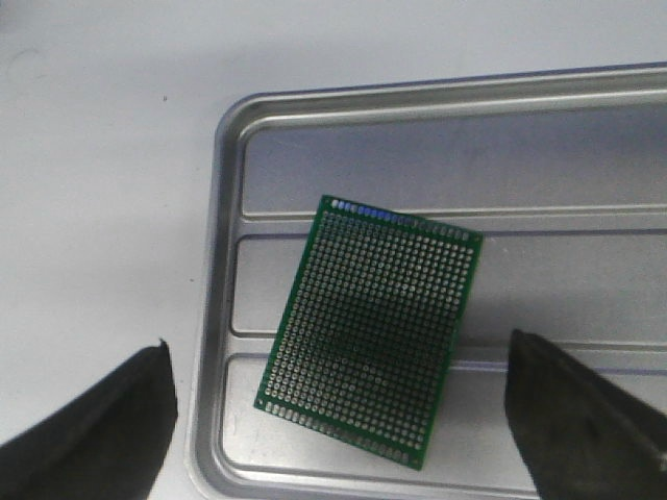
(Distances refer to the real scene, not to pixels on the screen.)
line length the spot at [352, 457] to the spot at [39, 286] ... 0.146 m
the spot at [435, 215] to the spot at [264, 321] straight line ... 0.074 m
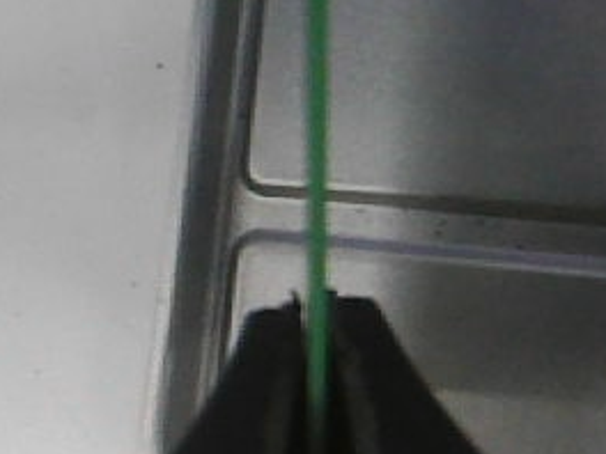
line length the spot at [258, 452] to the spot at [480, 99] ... 0.104 m
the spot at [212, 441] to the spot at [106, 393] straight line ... 0.111 m
